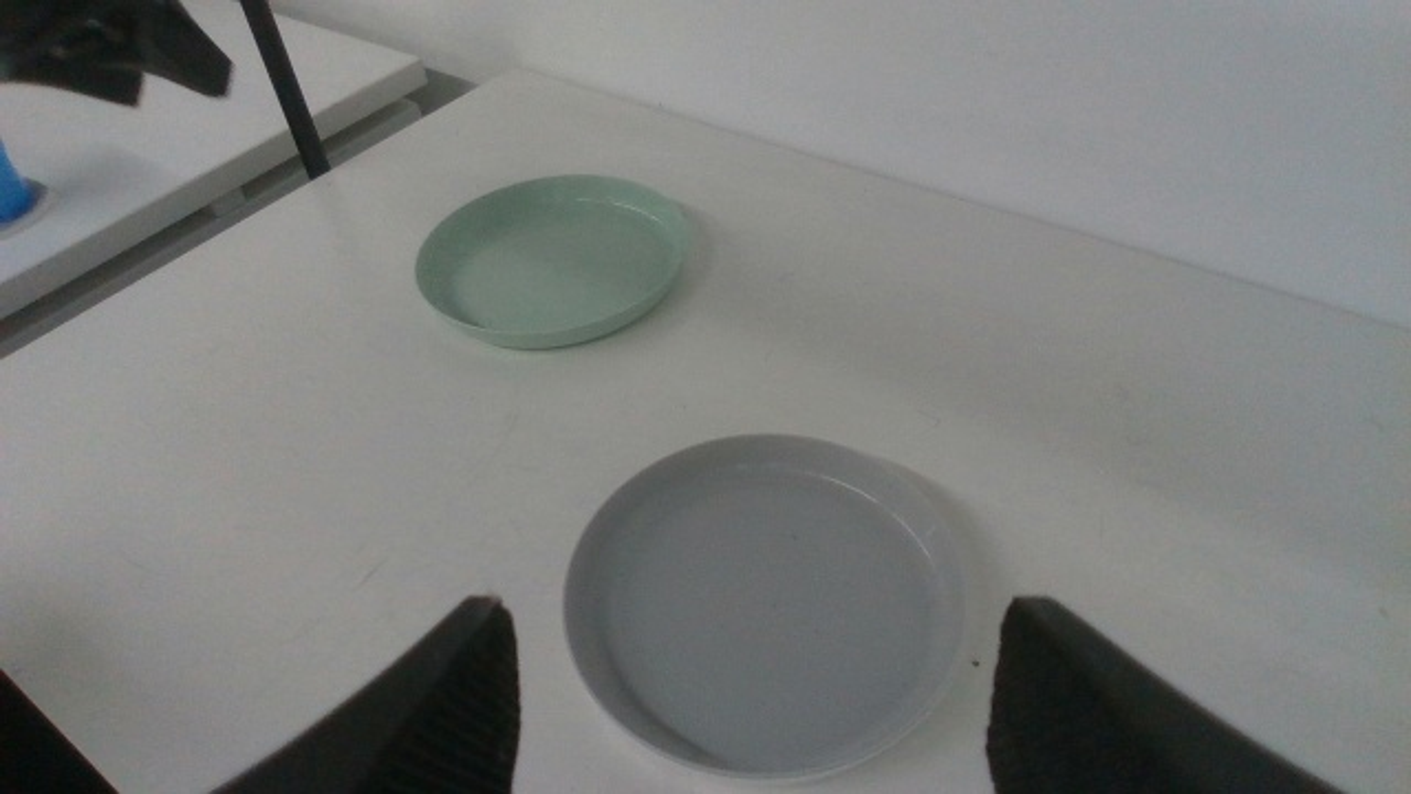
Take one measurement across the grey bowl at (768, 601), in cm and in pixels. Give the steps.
True size ≈ 18.5 cm
Opposite edges: (579, 543), (957, 669)
Size in pixels = √((957 - 579)² + (669 - 543)²) = 398 px
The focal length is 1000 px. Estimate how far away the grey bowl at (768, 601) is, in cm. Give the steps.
Distance from the camera = focal length × true size / size in pixels = 1000 × 18.5 / 398 = 46.5 cm
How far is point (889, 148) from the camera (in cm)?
75.4
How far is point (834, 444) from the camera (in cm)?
52.1
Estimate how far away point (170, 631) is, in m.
0.496
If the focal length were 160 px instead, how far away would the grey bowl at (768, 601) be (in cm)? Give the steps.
Distance from the camera = focal length × true size / size in pixels = 160 × 18.5 / 398 = 7.4 cm
